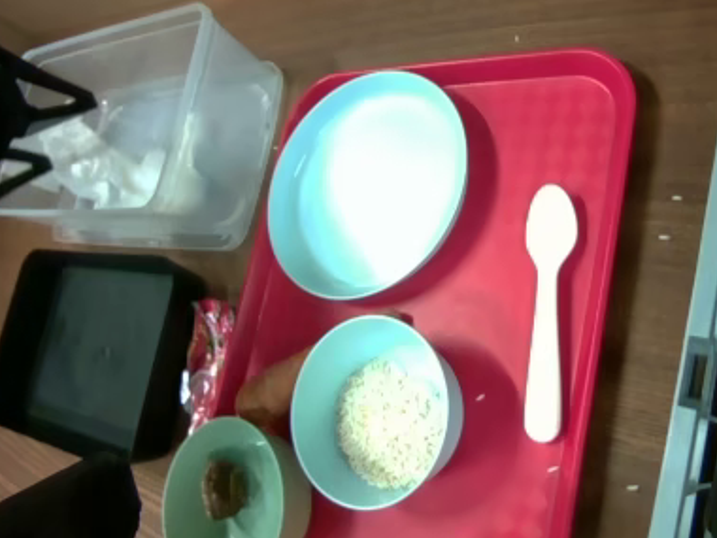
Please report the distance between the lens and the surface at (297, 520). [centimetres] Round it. Looks like 42 cm.
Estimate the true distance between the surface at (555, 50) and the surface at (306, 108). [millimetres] Around 222 mm, point to point.
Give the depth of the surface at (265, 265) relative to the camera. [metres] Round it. It's roughly 0.53 m from the lens.
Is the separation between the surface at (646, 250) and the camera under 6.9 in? No
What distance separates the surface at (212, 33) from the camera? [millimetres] 495 mm or so.
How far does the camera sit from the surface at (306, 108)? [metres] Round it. The camera is 0.54 m from the surface at (306, 108).
